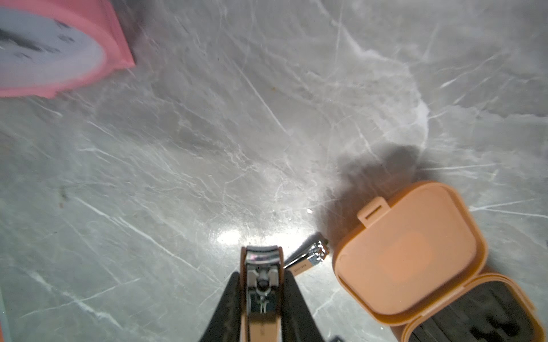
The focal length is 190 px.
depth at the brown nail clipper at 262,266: 0.081 meters
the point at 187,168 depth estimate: 0.160 meters
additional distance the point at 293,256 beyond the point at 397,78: 0.033 meters
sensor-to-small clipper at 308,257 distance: 0.170 meters
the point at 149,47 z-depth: 0.142 meters
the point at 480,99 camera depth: 0.146 meters
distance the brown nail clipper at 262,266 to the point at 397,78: 0.158 meters
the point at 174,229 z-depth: 0.172 meters
